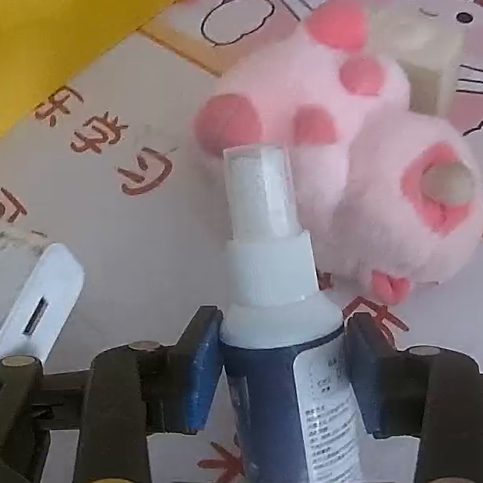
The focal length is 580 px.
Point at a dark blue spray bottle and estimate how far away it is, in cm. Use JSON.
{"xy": [285, 353], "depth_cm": 12.5}
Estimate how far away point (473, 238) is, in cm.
18.3
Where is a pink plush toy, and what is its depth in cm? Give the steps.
Position in the image: (356, 173)
Edges: (259, 50), (437, 281)
Apparent span = √((437 - 259)² + (281 - 50)²) = 292 px
Physical span ≈ 9.6 cm
Depth = focal length × physical span / apparent span = 580 × 9.6 / 292 = 19.1 cm
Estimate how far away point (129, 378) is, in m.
0.089
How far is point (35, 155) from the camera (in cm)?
27.2
